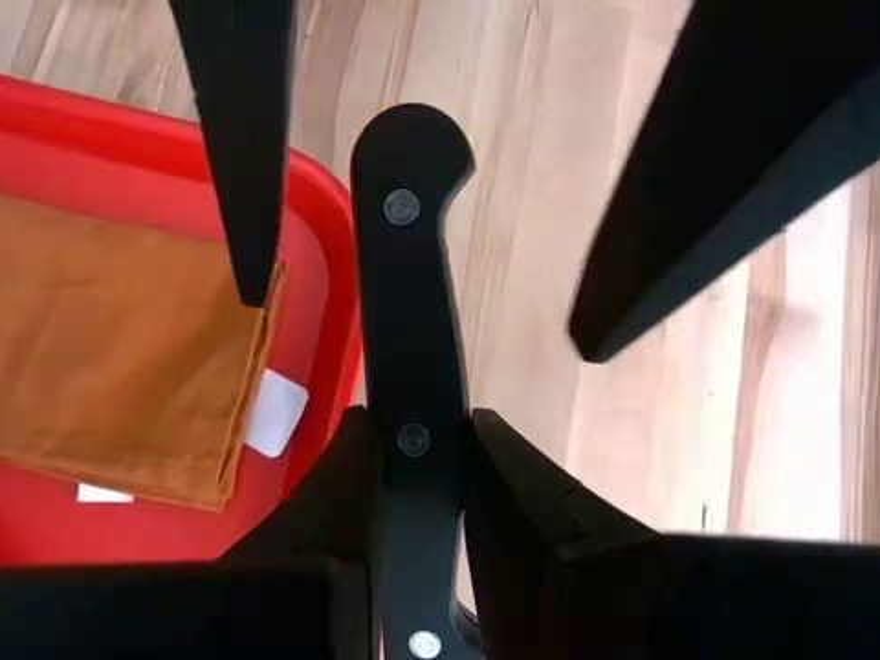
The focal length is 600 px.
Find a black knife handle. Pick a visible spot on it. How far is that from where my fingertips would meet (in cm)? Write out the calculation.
Where the fingertips would meet: pixel (415, 430), depth ≈ 10.9 cm
Black knife handle: pixel (411, 154), depth ≈ 9.7 cm
Ahead = object depth − fingertip depth = 9.7 − 10.9 = -1.2 cm
Right of the fingertips ≈ -0.2 cm
Down from the fingertips ≈ -4.7 cm
Straight-line distance = √(ahead² + right² + down²) = √((-1.2)² + (-0.2)² + (-4.7)²) = 4.9 cm
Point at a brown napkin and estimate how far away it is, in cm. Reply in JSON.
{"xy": [21, 330], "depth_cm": 27.0}
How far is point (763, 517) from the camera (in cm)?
30.0
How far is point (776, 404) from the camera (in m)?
0.313
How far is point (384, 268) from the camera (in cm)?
9.9
